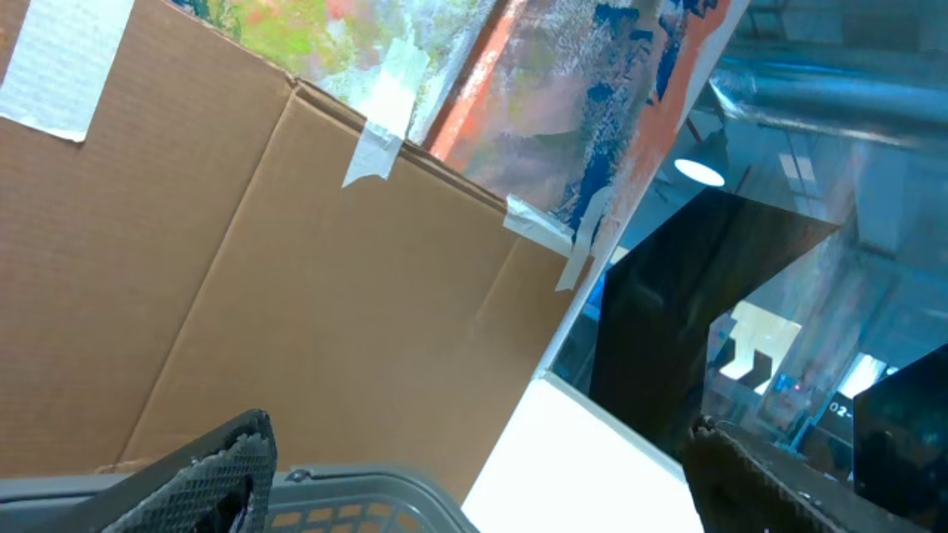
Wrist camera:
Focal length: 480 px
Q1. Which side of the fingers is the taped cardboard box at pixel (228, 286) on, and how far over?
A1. left 24.3 cm

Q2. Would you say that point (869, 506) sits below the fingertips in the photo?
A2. yes

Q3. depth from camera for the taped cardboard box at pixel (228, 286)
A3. 46.8 cm

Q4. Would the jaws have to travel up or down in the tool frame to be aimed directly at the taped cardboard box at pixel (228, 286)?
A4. down

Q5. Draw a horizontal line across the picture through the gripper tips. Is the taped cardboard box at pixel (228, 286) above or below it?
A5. above

